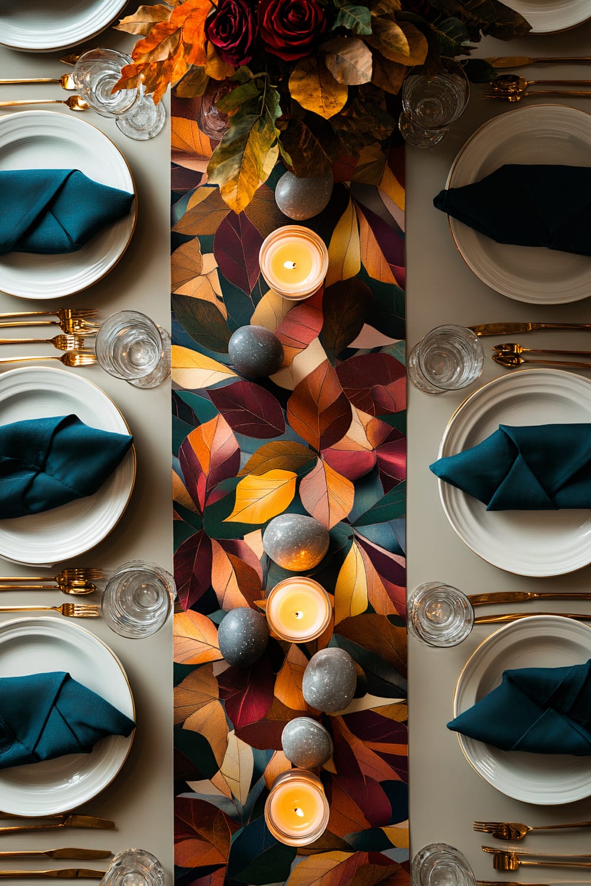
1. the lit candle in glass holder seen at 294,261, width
Approx. 8.1 centimetres
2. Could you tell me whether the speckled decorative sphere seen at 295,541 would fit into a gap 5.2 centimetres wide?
No
